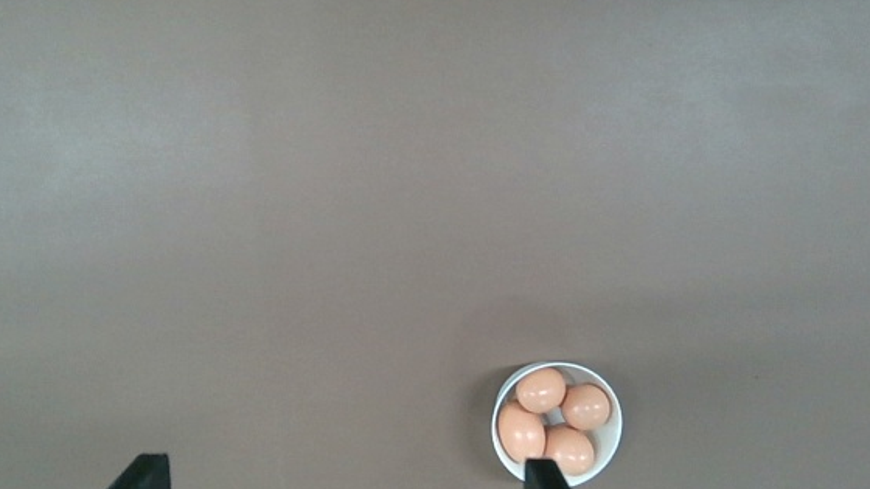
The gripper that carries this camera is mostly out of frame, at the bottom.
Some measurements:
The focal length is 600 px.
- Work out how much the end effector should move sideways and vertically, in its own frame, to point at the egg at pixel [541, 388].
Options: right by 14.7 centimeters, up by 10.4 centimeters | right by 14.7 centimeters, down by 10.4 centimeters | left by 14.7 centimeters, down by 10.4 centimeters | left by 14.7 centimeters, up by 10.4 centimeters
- right by 14.7 centimeters, down by 10.4 centimeters
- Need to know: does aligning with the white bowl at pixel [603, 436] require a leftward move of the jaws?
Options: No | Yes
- No
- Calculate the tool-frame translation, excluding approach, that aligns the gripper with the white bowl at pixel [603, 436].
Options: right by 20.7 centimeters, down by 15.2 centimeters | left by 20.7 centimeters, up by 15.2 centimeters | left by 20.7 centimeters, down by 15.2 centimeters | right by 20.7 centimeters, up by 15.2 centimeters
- right by 20.7 centimeters, down by 15.2 centimeters
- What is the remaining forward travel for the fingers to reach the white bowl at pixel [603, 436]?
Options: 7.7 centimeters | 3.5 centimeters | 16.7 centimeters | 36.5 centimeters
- 36.5 centimeters
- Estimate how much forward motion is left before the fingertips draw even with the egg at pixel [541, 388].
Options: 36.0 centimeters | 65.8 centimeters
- 36.0 centimeters
